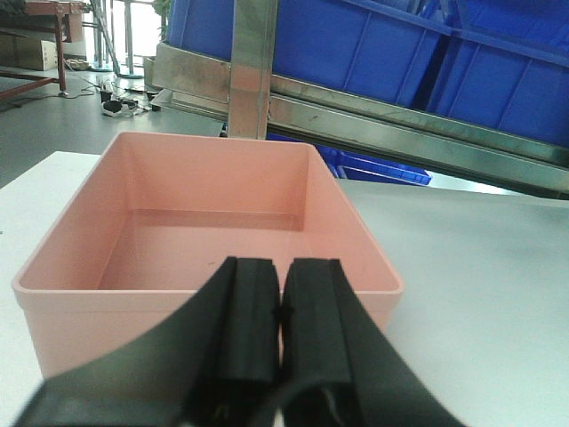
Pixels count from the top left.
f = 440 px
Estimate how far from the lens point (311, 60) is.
0.755 m
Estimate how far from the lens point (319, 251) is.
0.468 m
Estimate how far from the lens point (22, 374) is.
0.313 m
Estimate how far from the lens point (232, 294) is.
0.097 m
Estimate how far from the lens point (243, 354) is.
0.079 m
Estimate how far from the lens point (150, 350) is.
0.072 m
